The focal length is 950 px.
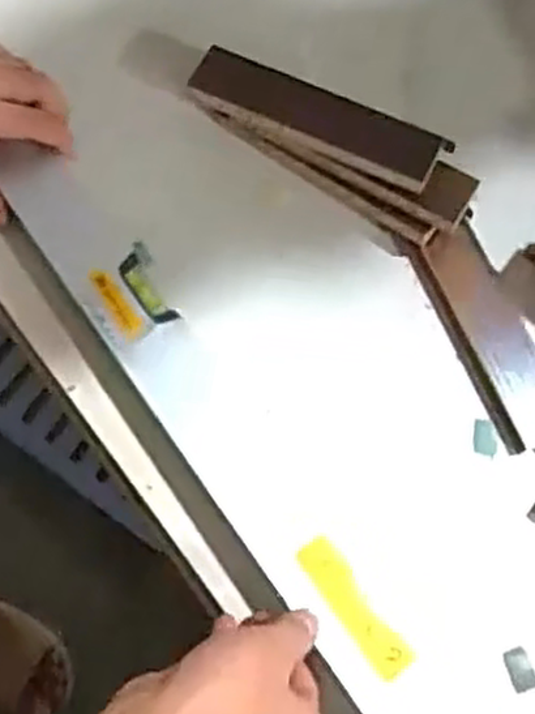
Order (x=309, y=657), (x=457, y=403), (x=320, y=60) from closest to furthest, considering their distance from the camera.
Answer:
1. (x=309, y=657)
2. (x=457, y=403)
3. (x=320, y=60)

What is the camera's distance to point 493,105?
0.736 metres

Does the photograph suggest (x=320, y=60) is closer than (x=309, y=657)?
No

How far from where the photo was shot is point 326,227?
650 millimetres

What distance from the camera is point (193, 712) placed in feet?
1.457

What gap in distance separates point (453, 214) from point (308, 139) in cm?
10.6

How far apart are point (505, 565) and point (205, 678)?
8.95 inches

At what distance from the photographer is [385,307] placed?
0.635 m

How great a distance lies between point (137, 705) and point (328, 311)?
28.1 cm

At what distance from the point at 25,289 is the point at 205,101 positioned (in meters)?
0.185

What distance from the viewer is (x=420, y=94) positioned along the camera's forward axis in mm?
744

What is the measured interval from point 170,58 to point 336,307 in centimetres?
21.8

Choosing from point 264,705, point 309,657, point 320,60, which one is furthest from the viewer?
point 320,60

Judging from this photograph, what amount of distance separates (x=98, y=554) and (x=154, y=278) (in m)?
0.858

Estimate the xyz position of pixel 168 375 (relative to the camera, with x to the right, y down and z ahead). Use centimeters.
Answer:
(-6.1, 1.0, 58.8)

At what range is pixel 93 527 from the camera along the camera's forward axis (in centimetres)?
139.6

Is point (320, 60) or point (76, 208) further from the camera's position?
point (320, 60)

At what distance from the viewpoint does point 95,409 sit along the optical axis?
2.010ft

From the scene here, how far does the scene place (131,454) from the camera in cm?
60.1

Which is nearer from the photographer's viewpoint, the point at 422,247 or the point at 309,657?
the point at 309,657

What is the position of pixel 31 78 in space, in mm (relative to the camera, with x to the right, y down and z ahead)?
(-152, -179, 593)

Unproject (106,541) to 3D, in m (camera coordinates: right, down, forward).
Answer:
(-0.230, 0.258, 1.392)

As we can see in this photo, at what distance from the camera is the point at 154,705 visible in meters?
0.443
